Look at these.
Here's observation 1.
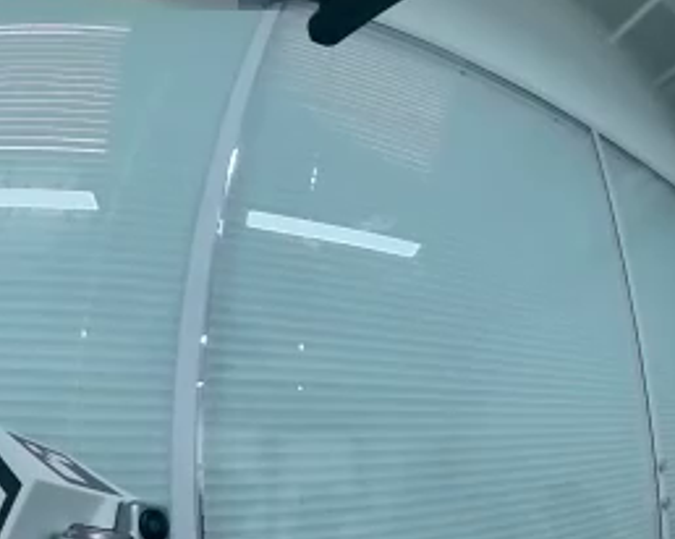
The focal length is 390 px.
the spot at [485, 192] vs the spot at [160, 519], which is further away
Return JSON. {"value": "spot at [485, 192]"}
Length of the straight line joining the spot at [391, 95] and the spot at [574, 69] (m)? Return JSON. {"value_m": 1.034}
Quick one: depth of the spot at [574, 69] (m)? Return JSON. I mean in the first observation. {"value_m": 1.500}
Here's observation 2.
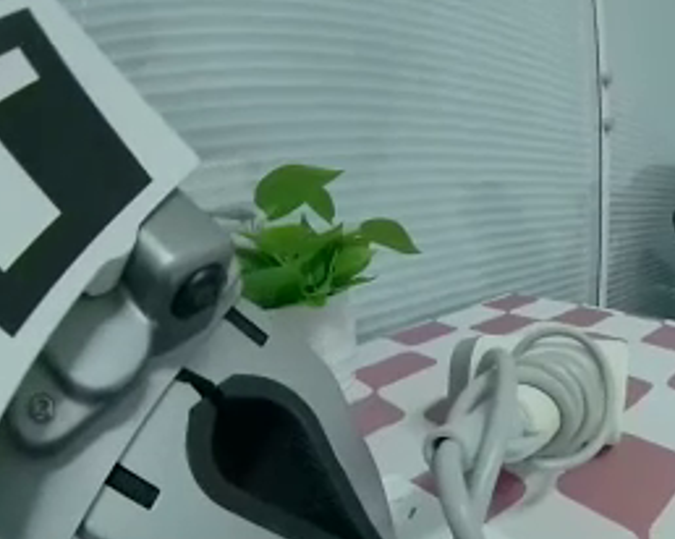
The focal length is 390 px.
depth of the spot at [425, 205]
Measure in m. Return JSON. {"value_m": 0.620}
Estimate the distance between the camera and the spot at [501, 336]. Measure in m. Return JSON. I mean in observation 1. {"value_m": 0.802}
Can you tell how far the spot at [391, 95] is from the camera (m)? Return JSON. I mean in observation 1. {"value_m": 1.043}
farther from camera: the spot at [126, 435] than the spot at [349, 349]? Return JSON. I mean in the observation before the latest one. {"value": false}
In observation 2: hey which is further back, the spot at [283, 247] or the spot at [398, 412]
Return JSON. {"value": "spot at [283, 247]"}
